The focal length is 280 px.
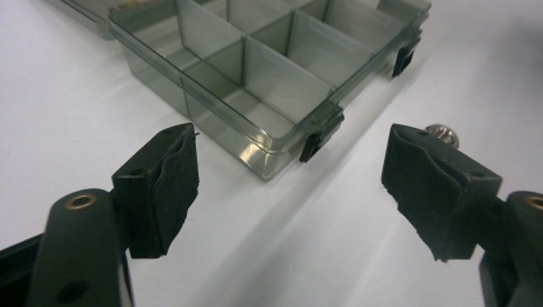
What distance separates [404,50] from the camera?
20.4cm

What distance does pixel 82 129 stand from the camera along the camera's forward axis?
16.3cm

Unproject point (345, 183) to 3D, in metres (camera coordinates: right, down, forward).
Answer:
(0.044, 0.018, 0.165)

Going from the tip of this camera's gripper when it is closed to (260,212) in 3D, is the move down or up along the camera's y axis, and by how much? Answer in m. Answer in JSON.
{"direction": "down", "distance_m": 0.029}

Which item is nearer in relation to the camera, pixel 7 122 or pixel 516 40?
pixel 7 122

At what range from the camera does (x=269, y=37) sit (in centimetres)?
18.4

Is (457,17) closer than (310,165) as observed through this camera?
No

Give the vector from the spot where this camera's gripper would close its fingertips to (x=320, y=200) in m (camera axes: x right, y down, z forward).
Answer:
(0.018, 0.024, 0.045)

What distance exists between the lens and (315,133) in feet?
0.475

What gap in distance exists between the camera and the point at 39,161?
14.8 cm

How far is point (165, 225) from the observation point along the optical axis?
0.081m

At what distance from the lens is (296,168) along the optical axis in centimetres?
16.7

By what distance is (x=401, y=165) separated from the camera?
0.294 ft

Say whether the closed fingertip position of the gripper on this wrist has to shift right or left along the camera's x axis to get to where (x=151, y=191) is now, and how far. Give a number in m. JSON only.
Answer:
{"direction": "left", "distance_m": 0.041}

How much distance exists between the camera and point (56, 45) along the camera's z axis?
0.201 meters

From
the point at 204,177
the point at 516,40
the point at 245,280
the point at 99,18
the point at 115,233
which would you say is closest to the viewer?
the point at 115,233

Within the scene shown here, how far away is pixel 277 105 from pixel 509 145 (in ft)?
0.570

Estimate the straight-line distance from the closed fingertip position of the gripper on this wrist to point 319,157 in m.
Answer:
0.065

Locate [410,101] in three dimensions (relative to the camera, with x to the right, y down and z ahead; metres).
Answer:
(0.108, -0.041, 0.216)

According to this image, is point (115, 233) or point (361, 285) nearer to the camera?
point (115, 233)

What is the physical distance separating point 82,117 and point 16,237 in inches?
2.92

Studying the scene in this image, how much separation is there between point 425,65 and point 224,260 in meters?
0.238

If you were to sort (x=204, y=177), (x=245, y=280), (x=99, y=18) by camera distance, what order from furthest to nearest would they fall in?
(x=99, y=18) → (x=204, y=177) → (x=245, y=280)

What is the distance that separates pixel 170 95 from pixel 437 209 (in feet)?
0.491

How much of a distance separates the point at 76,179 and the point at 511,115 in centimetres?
31.0

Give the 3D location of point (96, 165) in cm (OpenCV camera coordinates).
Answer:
(-9.5, 0.6, 15.1)

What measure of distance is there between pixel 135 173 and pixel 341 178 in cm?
12.2
